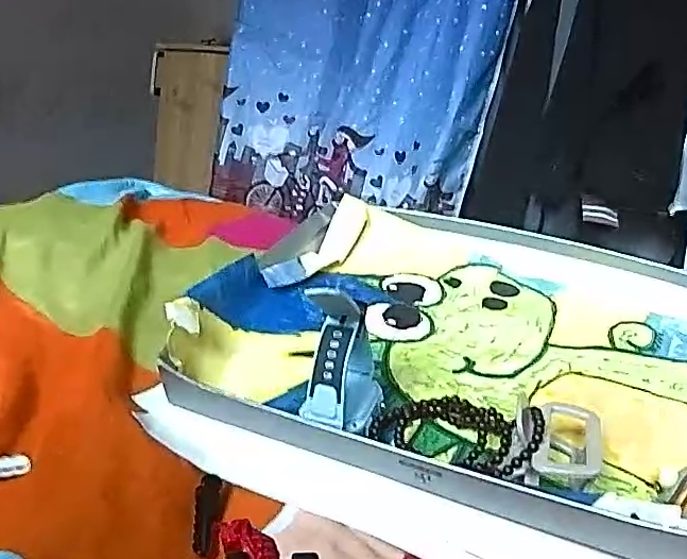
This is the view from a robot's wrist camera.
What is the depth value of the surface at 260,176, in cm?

roughly 145.6 centimetres

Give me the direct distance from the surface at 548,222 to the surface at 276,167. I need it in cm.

roughly 59.5 centimetres

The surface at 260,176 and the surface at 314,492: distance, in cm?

roughly 117.8 centimetres

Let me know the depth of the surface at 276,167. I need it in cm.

roughly 143.9 centimetres

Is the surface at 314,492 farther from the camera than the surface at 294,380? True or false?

false

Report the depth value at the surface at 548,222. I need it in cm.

roughly 122.7 centimetres

